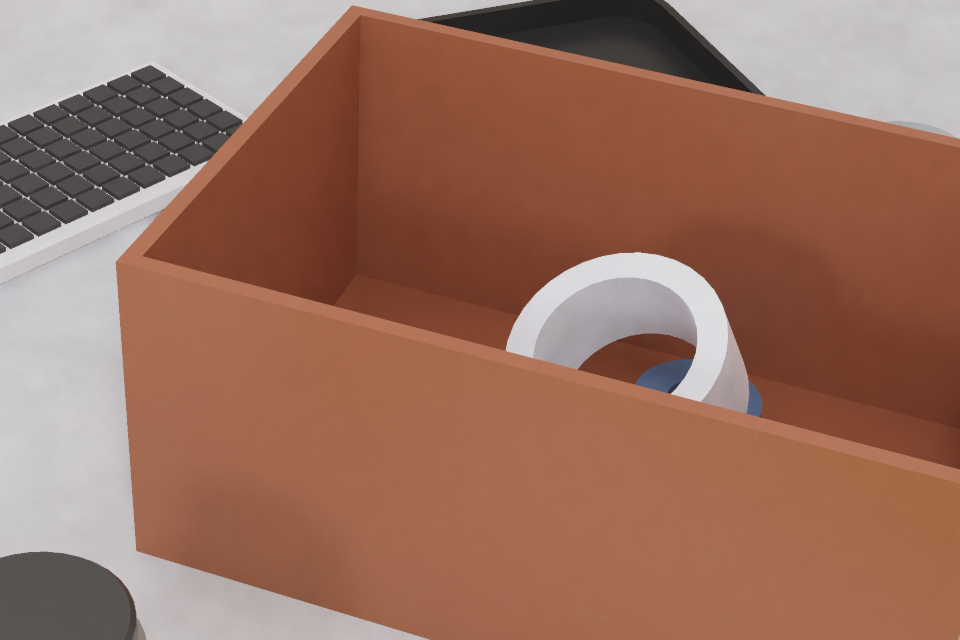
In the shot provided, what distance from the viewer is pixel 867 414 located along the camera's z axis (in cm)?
108.1

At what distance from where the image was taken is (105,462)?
1024mm

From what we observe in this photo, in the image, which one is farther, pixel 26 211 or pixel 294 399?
pixel 26 211

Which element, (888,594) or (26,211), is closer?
(888,594)

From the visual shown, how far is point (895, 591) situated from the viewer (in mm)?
822

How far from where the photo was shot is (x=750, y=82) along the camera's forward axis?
1.325 m

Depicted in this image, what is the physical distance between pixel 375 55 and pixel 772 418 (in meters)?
0.286

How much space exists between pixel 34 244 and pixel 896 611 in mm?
558

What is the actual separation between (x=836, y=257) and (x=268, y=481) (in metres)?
0.325

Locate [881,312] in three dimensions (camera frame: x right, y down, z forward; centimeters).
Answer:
(20.9, -0.4, 105.2)

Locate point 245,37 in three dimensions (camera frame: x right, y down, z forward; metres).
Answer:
(-0.161, -0.194, 1.386)

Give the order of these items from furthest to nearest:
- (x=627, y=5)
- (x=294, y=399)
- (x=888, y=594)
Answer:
(x=627, y=5), (x=294, y=399), (x=888, y=594)

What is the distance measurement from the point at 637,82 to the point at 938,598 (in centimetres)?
33.1

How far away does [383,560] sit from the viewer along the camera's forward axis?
0.917m

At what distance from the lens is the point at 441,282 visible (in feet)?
3.751

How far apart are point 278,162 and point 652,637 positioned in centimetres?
30.3

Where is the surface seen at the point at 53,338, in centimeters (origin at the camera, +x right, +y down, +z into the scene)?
(-23.3, 1.0, 110.5)

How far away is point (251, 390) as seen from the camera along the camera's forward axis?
88.7 cm

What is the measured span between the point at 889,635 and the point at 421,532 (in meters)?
0.208

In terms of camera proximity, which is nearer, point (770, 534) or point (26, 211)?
point (770, 534)

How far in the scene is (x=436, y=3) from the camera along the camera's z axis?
1.439 meters

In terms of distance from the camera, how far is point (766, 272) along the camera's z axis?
1.063 m

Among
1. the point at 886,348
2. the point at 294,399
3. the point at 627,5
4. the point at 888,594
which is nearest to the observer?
the point at 888,594
